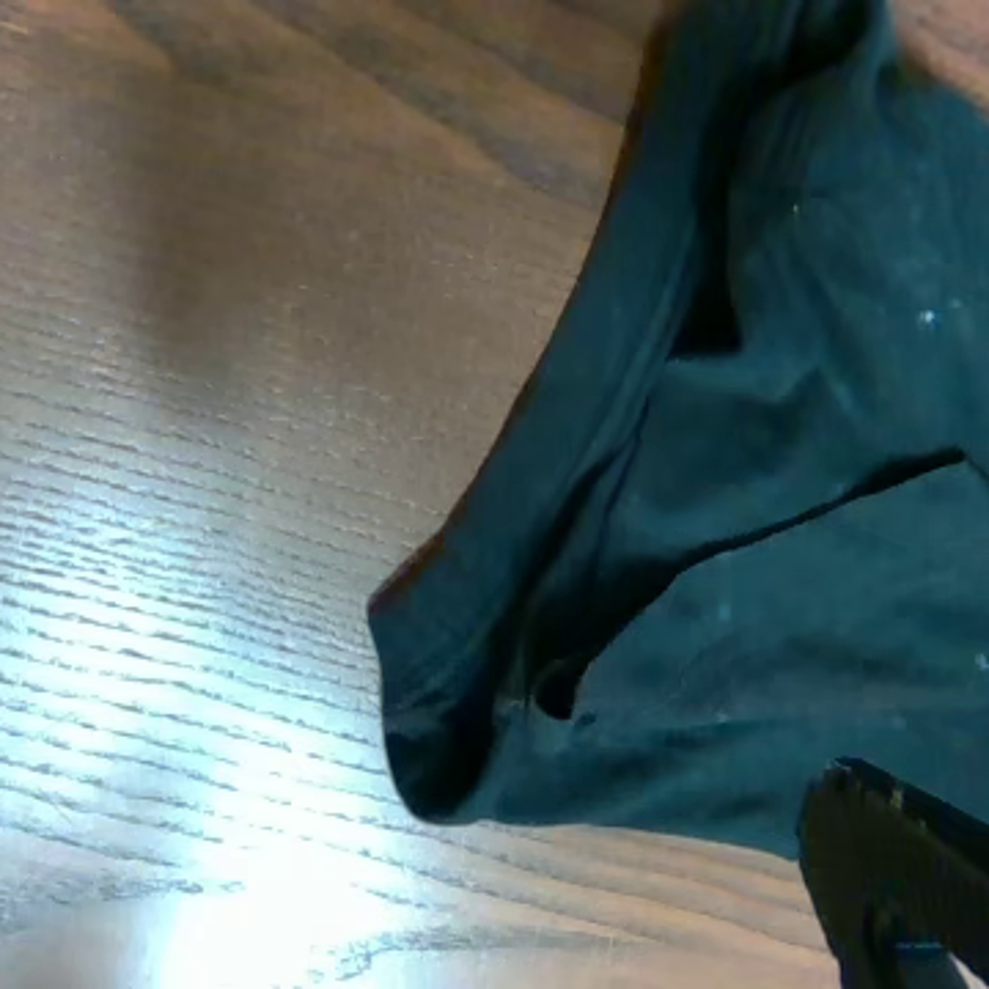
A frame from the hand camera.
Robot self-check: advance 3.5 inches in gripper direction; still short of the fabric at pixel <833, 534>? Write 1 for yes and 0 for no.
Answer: 1
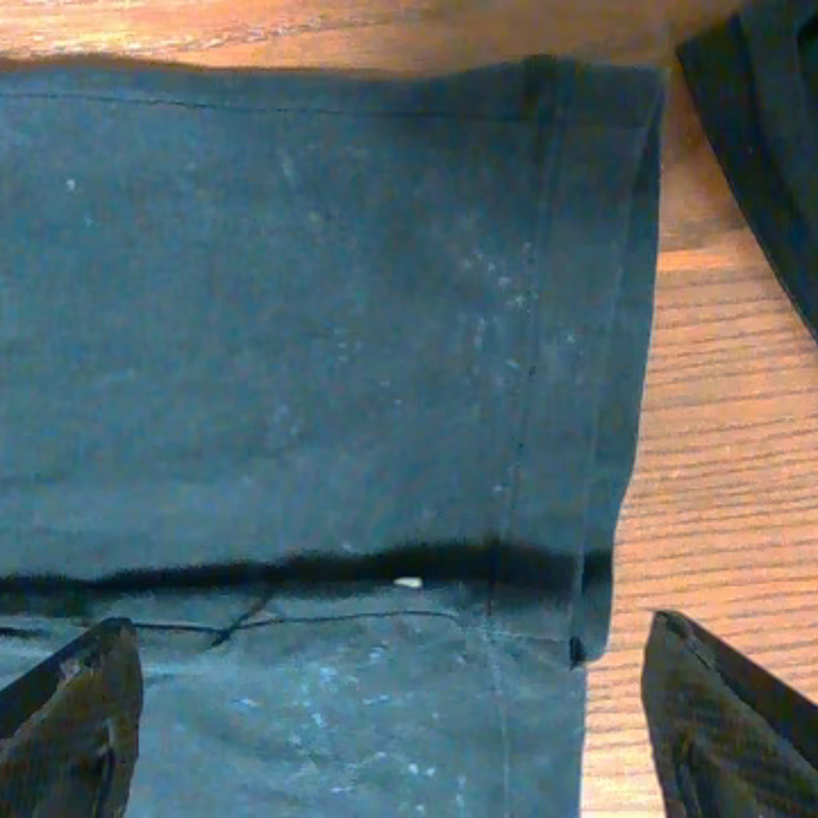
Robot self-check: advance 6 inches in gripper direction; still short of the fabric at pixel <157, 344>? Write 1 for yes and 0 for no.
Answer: 0
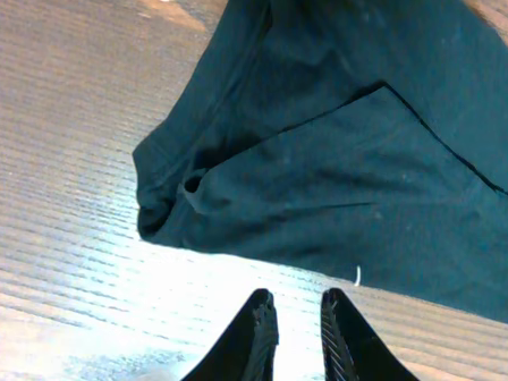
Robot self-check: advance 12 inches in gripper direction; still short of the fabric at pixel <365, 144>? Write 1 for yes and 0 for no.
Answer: 0
